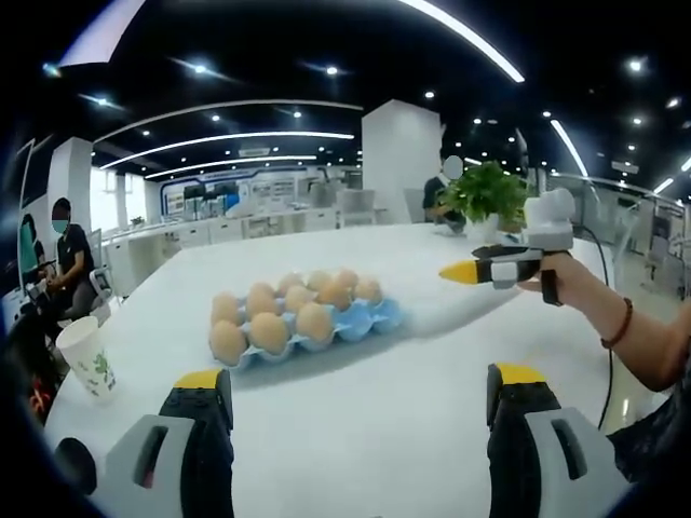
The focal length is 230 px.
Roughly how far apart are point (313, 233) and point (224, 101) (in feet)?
11.991

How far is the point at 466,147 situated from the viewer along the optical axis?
4.233 meters

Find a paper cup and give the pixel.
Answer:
[84,356]

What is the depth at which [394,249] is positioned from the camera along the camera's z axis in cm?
72.5

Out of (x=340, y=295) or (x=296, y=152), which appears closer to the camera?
(x=340, y=295)

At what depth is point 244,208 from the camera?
266.1 centimetres

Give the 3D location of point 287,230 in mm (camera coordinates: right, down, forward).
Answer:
(-887, -430, 2924)

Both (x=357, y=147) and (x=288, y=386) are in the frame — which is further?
(x=357, y=147)

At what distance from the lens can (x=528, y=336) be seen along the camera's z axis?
0.236m

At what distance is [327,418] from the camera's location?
158 mm

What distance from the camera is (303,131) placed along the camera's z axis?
4.683 meters

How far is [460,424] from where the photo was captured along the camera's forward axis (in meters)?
0.138

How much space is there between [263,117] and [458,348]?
5.147 meters

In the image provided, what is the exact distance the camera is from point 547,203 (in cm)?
19.2

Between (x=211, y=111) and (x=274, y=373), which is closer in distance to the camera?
(x=274, y=373)

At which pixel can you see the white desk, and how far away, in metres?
(356, 399), 0.179 metres

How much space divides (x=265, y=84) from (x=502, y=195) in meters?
3.680

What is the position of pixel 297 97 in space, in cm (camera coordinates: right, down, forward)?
(-99.9, -287.8, 314.1)

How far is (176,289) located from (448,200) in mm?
991
